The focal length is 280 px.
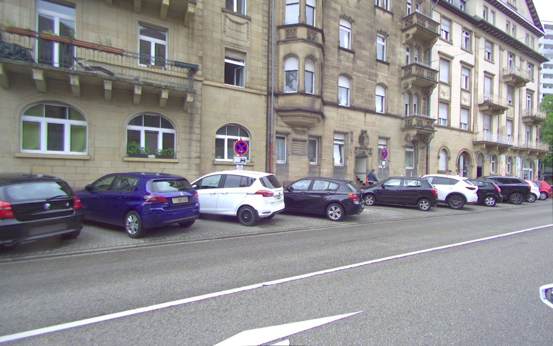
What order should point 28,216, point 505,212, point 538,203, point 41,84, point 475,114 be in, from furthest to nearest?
point 475,114
point 538,203
point 505,212
point 41,84
point 28,216

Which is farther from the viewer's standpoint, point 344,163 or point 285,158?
point 344,163

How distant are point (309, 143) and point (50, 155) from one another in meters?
12.9

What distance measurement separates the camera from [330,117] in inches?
704

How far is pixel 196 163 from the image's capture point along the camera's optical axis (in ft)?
43.2

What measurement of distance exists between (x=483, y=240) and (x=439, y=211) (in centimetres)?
623

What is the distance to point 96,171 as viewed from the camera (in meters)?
11.2

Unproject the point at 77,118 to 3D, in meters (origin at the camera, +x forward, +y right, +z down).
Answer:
(11.00, -7.82, -2.09)

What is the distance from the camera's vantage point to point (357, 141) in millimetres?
20750

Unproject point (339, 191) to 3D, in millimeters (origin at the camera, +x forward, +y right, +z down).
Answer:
(9792, 2107, 551)

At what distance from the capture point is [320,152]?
17523 mm

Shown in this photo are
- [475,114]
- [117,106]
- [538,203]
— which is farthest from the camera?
[475,114]

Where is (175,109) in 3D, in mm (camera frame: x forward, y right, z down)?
(12644, -4590, -2800)

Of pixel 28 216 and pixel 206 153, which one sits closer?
pixel 28 216

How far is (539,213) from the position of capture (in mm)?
12423

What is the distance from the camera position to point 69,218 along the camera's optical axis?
223 inches

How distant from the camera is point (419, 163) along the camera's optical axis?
2291 cm

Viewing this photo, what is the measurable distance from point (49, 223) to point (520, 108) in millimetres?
43270

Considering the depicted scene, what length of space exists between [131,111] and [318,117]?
981cm

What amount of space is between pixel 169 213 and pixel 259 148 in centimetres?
895

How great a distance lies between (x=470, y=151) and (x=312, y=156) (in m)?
18.5

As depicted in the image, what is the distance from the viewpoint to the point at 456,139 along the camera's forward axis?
25.7m

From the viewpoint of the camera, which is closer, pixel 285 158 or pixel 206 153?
pixel 206 153
